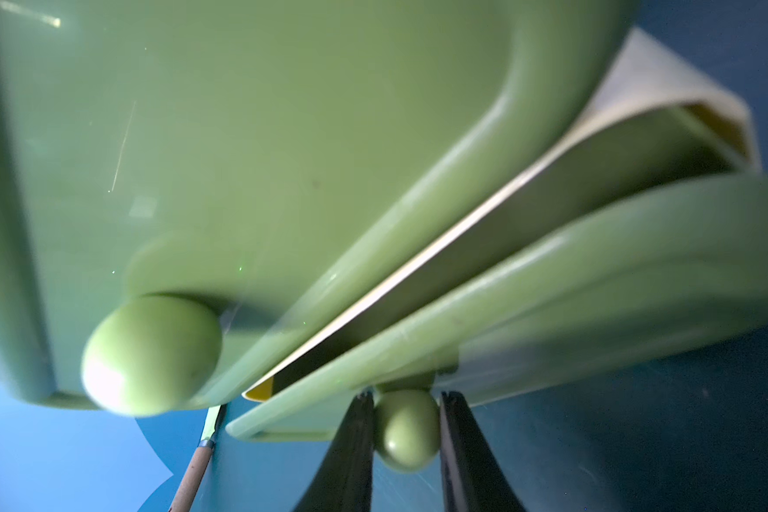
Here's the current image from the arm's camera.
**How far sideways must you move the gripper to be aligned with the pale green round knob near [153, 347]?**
Left by 1.8in.

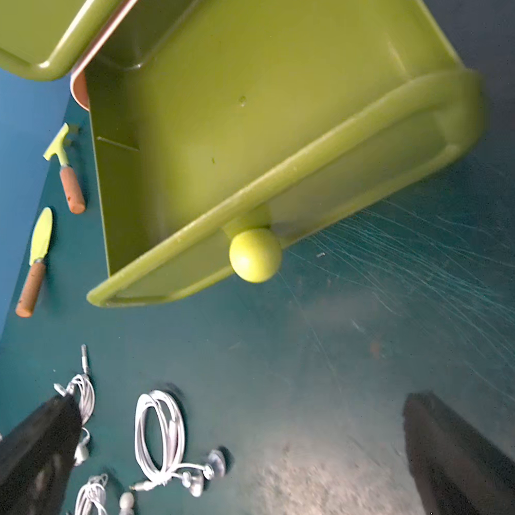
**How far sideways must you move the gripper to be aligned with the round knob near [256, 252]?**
Right by 0.4in.

